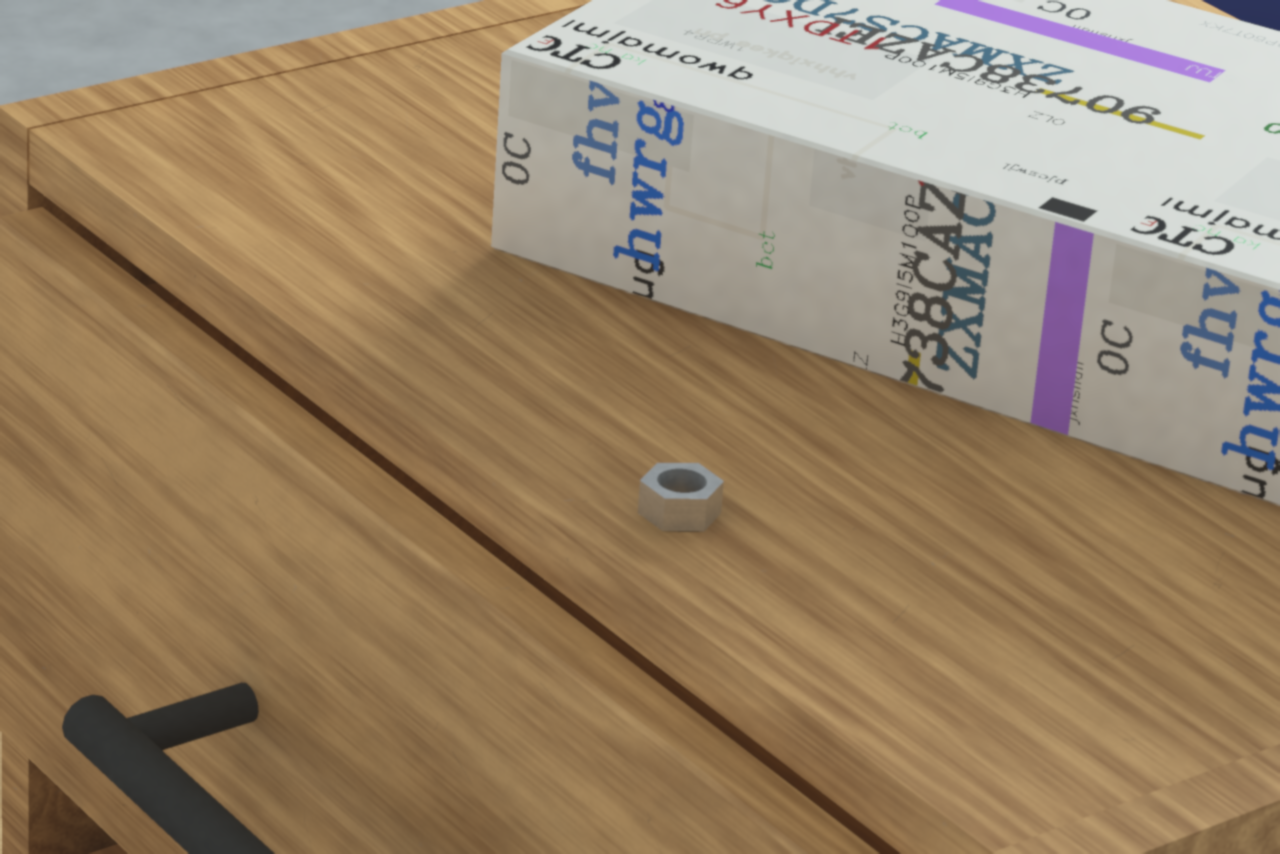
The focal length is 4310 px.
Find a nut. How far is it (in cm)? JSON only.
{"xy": [680, 497], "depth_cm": 75.0}
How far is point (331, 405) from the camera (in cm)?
80.7
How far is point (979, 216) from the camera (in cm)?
78.4
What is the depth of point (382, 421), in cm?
79.3
